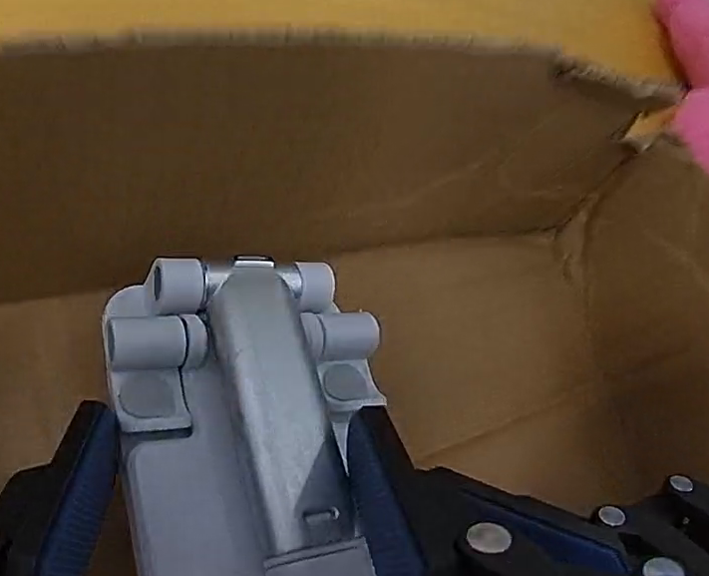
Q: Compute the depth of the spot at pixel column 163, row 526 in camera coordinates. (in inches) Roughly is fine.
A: 4 inches
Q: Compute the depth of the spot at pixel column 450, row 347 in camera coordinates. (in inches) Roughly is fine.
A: 8 inches
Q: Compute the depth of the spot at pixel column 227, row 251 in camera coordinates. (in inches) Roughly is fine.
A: 7 inches
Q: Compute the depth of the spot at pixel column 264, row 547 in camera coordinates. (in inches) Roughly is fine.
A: 4 inches
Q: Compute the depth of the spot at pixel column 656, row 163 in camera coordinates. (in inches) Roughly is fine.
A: 8 inches
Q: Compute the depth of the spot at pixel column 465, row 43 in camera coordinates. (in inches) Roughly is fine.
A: 6 inches
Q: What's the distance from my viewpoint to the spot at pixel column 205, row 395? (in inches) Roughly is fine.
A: 5 inches
